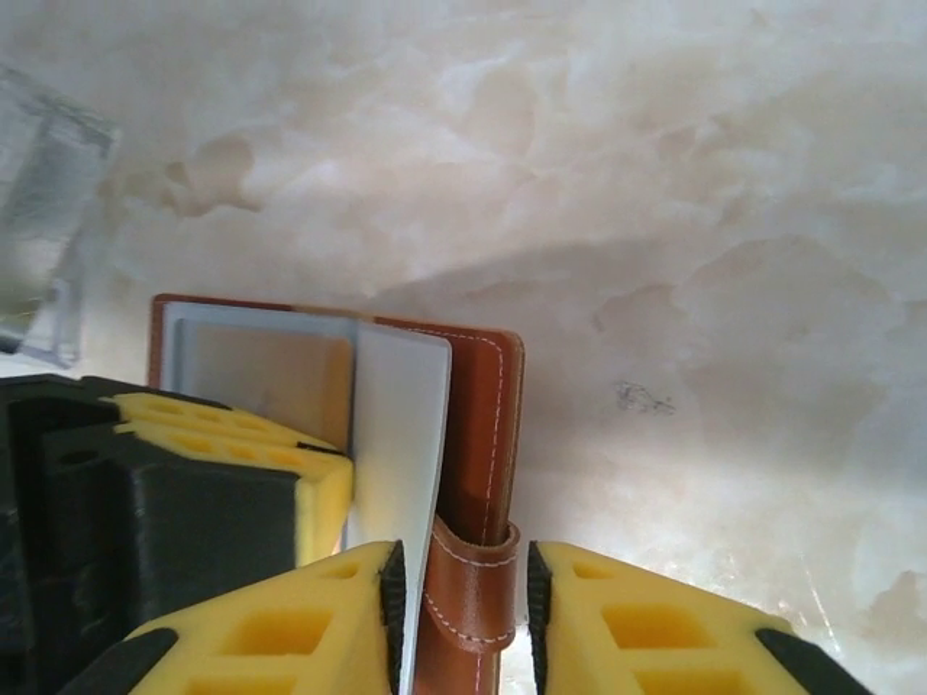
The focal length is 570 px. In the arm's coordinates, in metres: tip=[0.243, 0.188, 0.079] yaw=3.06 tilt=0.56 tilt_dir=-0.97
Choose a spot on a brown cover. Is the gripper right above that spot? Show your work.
Brown cover: pixel (468, 611)
Spot straight below the gripper: (515, 518)
Gap right in the picture ≈ -0.008 m
Gap up in the picture ≈ -0.020 m
Picture right, in the arm's axes = (cos(yaw), sin(yaw)) = (cos(3.06), sin(3.06)) = (-0.997, 0.082)
Picture up, in the arm's axes = (-sin(yaw), cos(yaw)) = (-0.082, -0.997)
Move = gap right × picture right + gap up × picture up = -0.008 × (-0.997, 0.082) + (-0.020) × (-0.082, -0.997) = (0.010, 0.019) m
Target = tip + move = (0.243, 0.188) + (0.010, 0.019) = (0.253, 0.207) m
Distance to move = √(0.010² + 0.019²) = 0.021 m
Lined up (within 0.02 m)? 0.021 ≥ 0.02, so no
